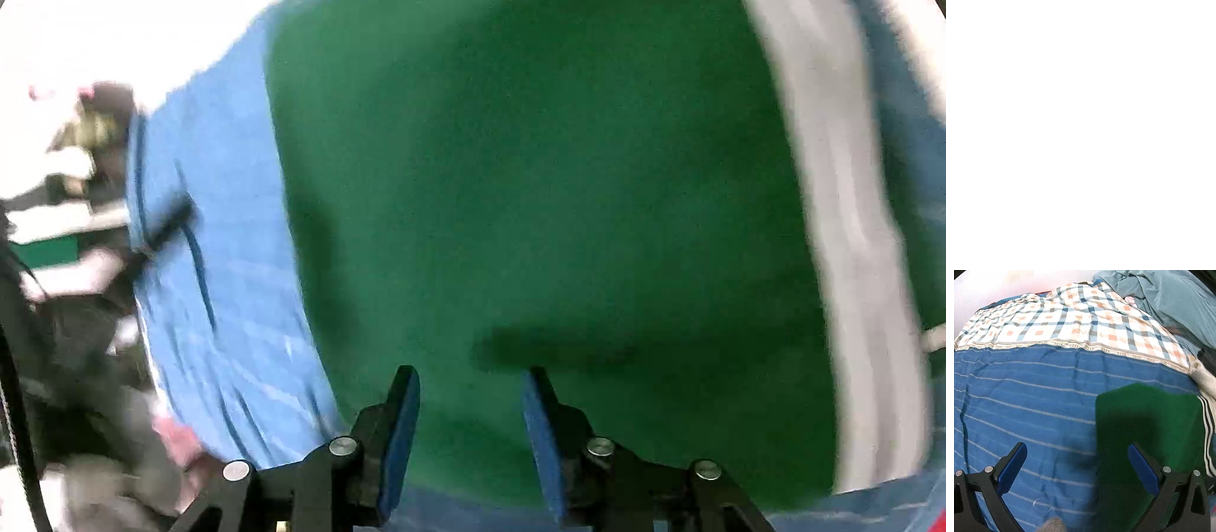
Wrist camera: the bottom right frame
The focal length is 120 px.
Which is nearer to us in this shot, the point at <1039, 503> or the point at <993, 370>? the point at <1039, 503>
How far do you reckon the point at <1039, 503> is from the blue pinstriped bedsheet @ <1025, 401> (centimeters)? 22.4 centimetres
Say how far the point at <1020, 462> is from the point at <1153, 357>. In centimeters, please. 43.2 centimetres
the camera and the point at <976, 368> less than 70 centimetres apart? (yes/no) yes
How far is the blue pinstriped bedsheet @ <1025, 401> from me, looking through this camera (centimeters)? 25.8 centimetres
Can you tell how far the point at <975, 358> is from the camera (centimeters)? 31.4 centimetres
The point at <1088, 438> and the point at <975, 358>: distance (centimeters)? 49.1 centimetres
